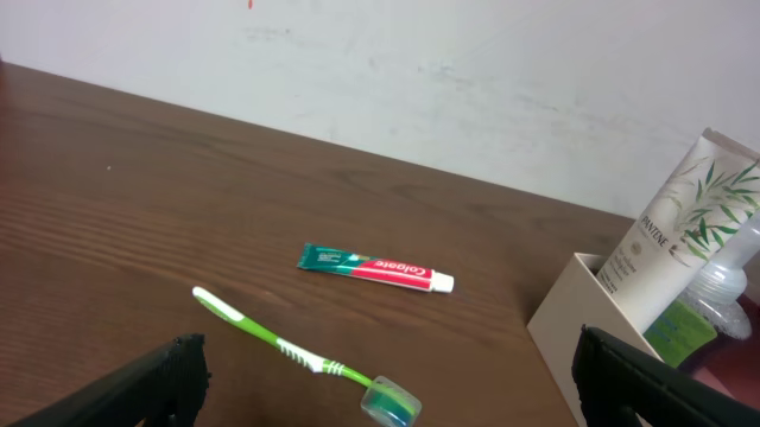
Q: After a left-right flip of the picture, where would the toothpaste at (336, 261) sit relative to the soap bottle at (701, 325): right or left?
A: Right.
Q: Does a band rising from the image's bottom edge touch the tube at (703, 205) before it touches the soap bottle at (701, 325)?
A: No.
Q: Rotating the picture 90 degrees counterclockwise, which would sit farther right, the soap bottle at (701, 325) or the tube?
A: The soap bottle.
Q: In a swap of the soap bottle at (701, 325) and the toothpaste, is the soap bottle at (701, 325)'s trip across the image toward the right or left?
A: Left.
Q: If you stood in front of the camera looking at it, would the tube be on your right?
A: No.
Q: To bring the tube and the gripper together by moving only the tube, which way should it go in the camera view: left or right?
A: Left.
